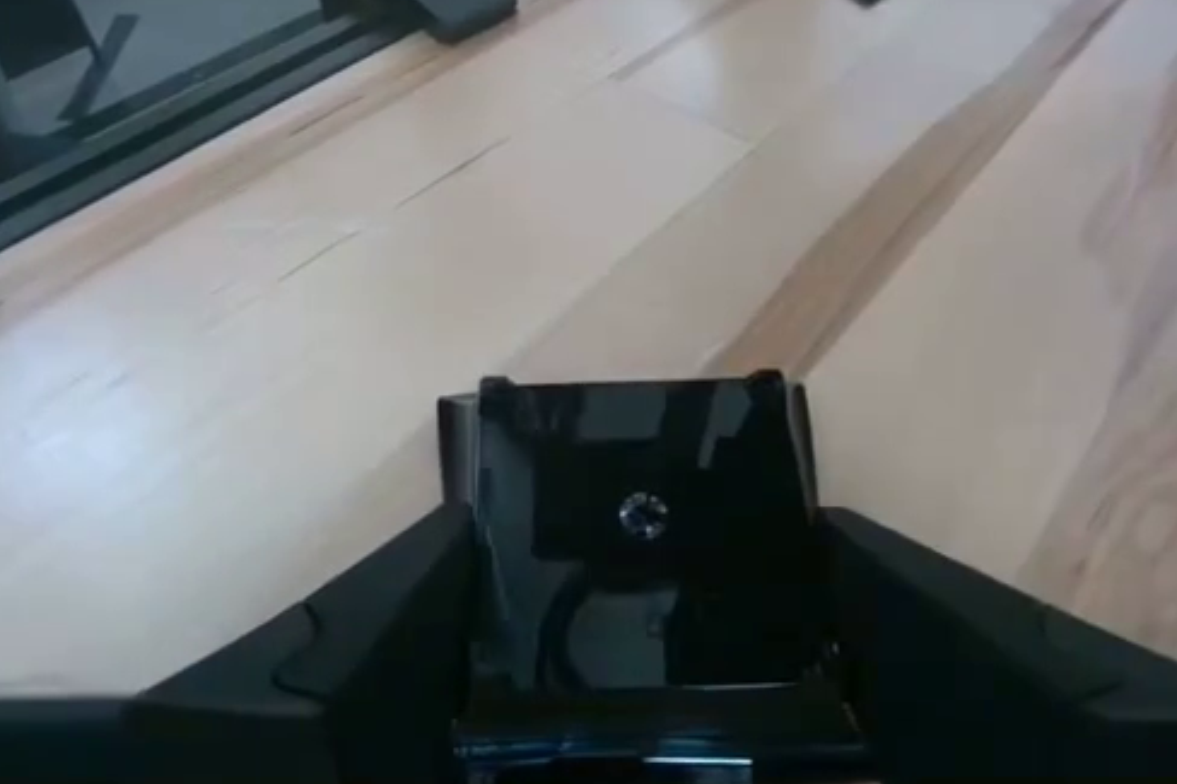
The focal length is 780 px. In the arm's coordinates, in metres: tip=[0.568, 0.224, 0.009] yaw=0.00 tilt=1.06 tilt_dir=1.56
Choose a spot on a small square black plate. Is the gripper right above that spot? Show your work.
Small square black plate: pixel (637, 534)
Going straight down, the gripper lands at: (647, 538)
Offset right in the image: about -0.002 m
Offset up in the image: about -0.001 m
Image right, in the arm's axes = (cos(yaw), sin(yaw)) = (cos(0.00), sin(0.00)) = (1.000, 0.000)
Image up, in the arm's axes = (-sin(yaw), cos(yaw)) = (0.000, 1.000)
Move = offset right * image right + offset up * image up = -0.002 * (1.000, 0.000) + (-0.001) * (0.000, 1.000) = (-0.002, -0.001) m
Target = tip + move = (0.568, 0.224) + (-0.002, -0.001) = (0.566, 0.223) m
Length of the move = sqrt((-0.002)^2 + (-0.001)^2) = 0.002 m
Lined up (within 0.02 m)? 0.002 < 0.02, so yes
